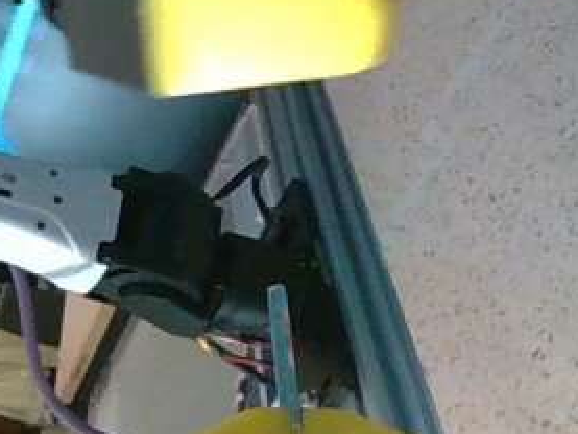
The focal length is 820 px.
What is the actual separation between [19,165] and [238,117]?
39.9cm

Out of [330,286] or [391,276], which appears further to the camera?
[330,286]

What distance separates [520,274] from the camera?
0.373m

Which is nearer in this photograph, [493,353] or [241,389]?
[493,353]

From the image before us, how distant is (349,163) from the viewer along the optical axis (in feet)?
1.866

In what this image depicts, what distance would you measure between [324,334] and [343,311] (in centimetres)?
1.9

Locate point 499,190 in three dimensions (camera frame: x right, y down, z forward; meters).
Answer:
(0.104, -0.013, 0.402)

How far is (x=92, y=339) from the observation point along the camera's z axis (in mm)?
1068

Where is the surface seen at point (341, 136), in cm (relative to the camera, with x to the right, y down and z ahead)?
(3.8, -5.9, 59.6)

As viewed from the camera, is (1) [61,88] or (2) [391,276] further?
(1) [61,88]

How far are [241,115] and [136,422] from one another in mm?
344

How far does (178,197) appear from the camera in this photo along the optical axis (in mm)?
510

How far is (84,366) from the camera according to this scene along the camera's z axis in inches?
42.60

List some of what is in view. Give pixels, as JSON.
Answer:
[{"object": "key", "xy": [280, 349]}]

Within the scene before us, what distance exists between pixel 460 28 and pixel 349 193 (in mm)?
137

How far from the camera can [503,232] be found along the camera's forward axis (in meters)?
0.392

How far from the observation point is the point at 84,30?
143 mm

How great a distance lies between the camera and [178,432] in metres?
0.754
